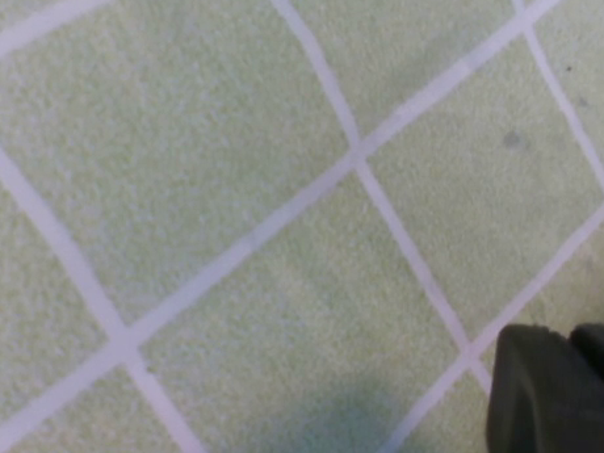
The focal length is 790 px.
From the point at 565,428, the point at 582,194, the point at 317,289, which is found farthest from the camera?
the point at 582,194

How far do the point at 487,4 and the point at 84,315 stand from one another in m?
0.089

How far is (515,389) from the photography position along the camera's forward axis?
0.338 feet

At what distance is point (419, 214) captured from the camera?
13.1cm

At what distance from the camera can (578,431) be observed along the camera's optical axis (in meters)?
0.085

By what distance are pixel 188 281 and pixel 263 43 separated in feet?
0.121

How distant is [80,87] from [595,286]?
10.3 centimetres

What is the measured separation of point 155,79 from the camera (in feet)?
0.349

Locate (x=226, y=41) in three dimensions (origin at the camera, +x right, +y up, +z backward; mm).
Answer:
(-11, 27, -113)

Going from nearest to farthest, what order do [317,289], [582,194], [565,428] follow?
[565,428] < [317,289] < [582,194]

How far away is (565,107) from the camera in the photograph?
0.499 feet

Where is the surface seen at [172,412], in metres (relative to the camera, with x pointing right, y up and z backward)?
(-0.018, -0.025, -0.107)

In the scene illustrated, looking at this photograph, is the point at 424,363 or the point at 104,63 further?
the point at 424,363

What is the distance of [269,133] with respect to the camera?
0.380ft

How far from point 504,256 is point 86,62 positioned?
0.260 feet

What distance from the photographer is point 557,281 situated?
0.148m

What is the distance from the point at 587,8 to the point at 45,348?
0.394 feet

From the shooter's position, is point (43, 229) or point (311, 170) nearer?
point (43, 229)

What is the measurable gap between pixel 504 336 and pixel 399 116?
0.130 ft

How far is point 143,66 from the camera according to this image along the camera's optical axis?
0.106m

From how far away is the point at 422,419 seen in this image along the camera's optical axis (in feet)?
0.423

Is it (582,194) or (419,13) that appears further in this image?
(582,194)

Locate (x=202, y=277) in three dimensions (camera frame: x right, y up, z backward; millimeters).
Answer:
(-14, -7, -109)
